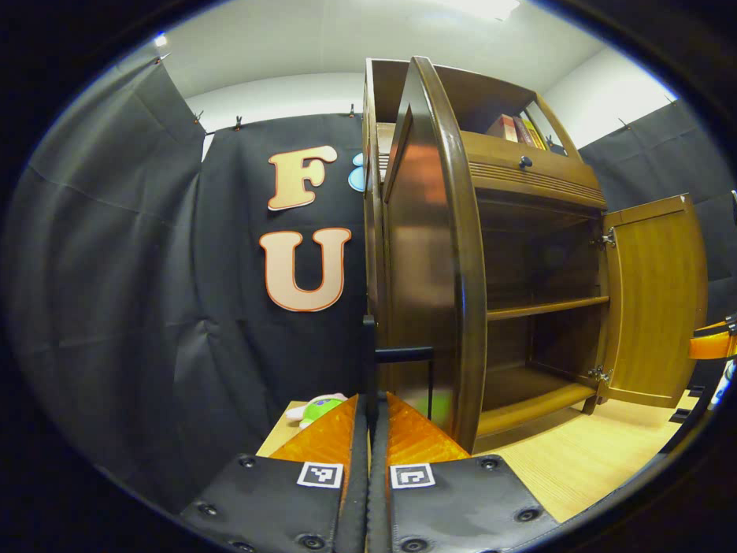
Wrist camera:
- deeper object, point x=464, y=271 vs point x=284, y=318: point x=284, y=318
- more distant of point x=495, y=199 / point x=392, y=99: point x=392, y=99
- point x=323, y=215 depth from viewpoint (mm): 862
